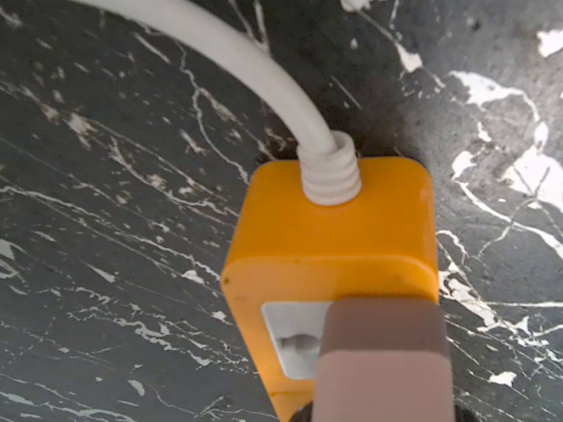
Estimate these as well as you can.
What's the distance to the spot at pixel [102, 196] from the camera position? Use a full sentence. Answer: The estimated depth of the spot at pixel [102, 196] from the camera is 14.0 centimetres.
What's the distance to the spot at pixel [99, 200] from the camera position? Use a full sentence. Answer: The estimated depth of the spot at pixel [99, 200] from the camera is 14.2 centimetres.
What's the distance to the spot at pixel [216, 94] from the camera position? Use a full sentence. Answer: The estimated depth of the spot at pixel [216, 94] from the camera is 10.7 centimetres.
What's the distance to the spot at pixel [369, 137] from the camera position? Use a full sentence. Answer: The estimated depth of the spot at pixel [369, 137] from the camera is 10.4 centimetres.
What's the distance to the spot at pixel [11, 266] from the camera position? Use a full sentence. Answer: The estimated depth of the spot at pixel [11, 266] from the camera is 17.4 centimetres.
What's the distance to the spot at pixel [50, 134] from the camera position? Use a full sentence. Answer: The estimated depth of the spot at pixel [50, 134] from the camera is 12.8 centimetres.
